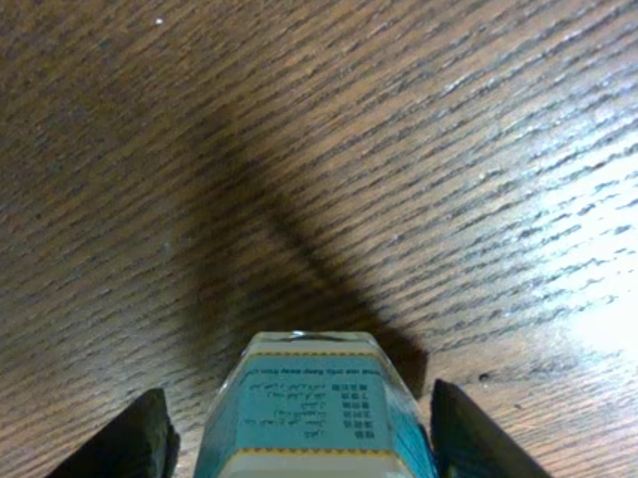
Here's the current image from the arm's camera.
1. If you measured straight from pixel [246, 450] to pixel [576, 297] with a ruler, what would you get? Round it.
7 centimeters
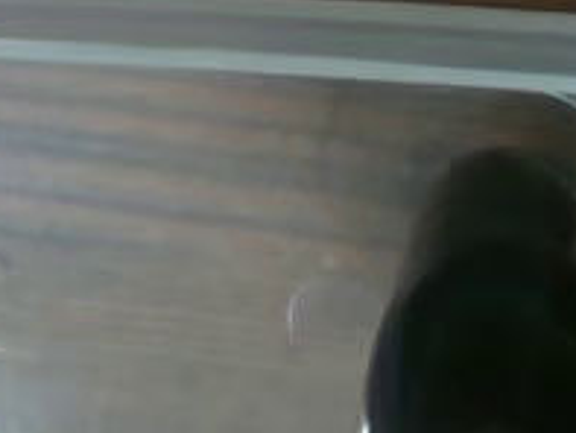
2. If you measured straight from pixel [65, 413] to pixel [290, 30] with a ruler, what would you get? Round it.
10 centimeters
